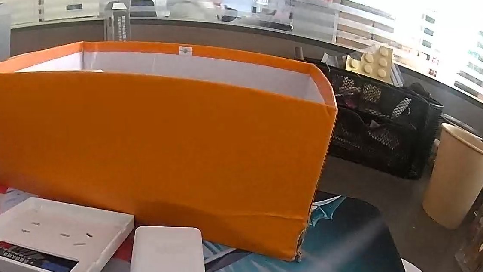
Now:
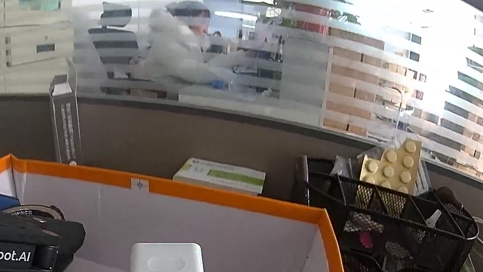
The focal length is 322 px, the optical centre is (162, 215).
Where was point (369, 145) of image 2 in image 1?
[352, 50]
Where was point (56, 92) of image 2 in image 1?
[114, 7]
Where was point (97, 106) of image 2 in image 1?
[141, 25]
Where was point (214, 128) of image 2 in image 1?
[234, 38]
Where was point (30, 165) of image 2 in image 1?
[101, 45]
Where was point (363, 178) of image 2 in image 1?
[348, 72]
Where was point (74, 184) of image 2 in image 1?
[135, 56]
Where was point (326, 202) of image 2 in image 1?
hidden
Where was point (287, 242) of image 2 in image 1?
[291, 89]
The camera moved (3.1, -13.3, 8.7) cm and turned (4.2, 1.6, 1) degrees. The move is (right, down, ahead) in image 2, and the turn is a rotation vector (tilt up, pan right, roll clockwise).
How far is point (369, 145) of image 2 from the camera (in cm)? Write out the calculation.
In image 1: (352, 50)
Lens distortion: too large to triangulate
Depth: about 28.5 cm
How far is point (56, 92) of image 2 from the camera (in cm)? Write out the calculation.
In image 1: (114, 7)
Lens distortion: too large to triangulate
Depth: about 31.9 cm
